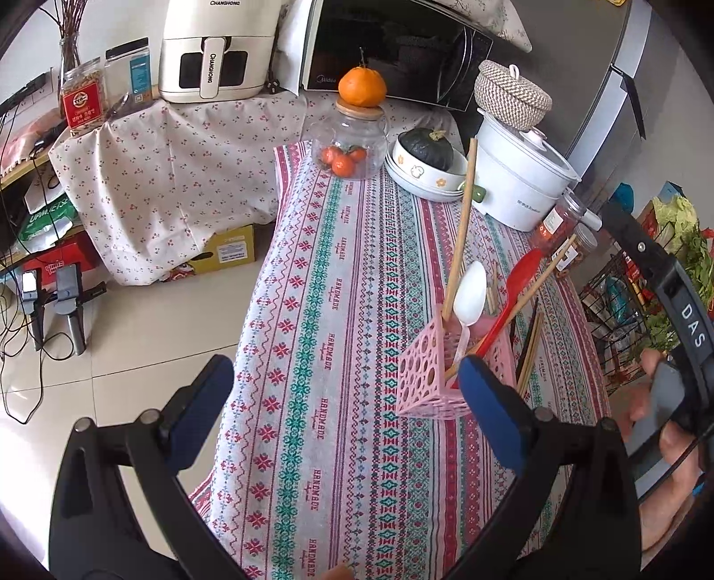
The distance from pixel 118,229 to the striped tablecloth at 339,312 is 50.3 cm.
The pink holder at 440,370 is at a depth of 17.6 cm.
Along the camera's viewing axis, the white spoon at 471,297 is 18.4 cm out.
The depth of the red spoon at 520,279 is 19.5 cm.
